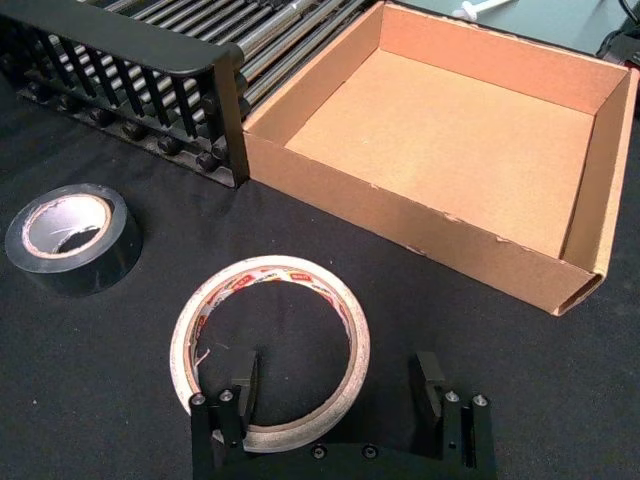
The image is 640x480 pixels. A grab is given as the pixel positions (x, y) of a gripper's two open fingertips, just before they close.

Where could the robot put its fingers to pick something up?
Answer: [[320, 326], [382, 311]]

